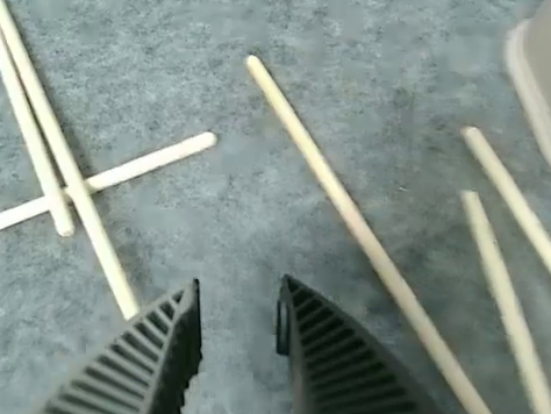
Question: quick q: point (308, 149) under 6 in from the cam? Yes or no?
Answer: No

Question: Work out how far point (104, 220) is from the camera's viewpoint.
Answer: 7.3 in

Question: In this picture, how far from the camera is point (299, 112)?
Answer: 7.7 in

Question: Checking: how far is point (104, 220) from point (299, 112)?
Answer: 3.2 in

